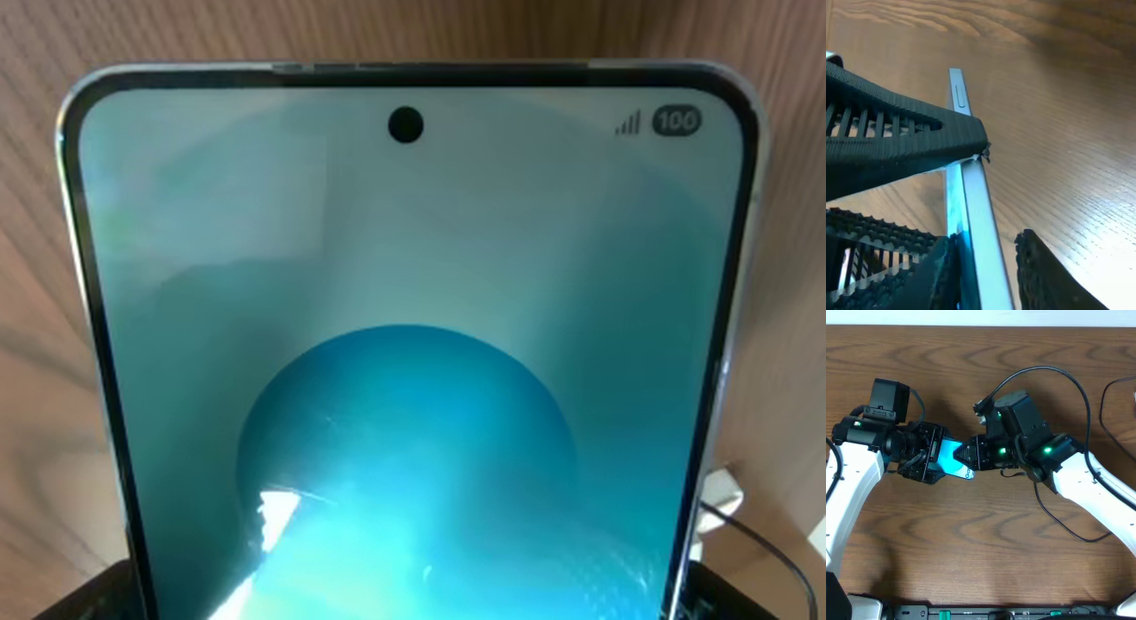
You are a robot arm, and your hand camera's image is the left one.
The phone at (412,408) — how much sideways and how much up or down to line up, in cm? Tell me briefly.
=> Adjust 0.3 cm to the right and 3.4 cm up.
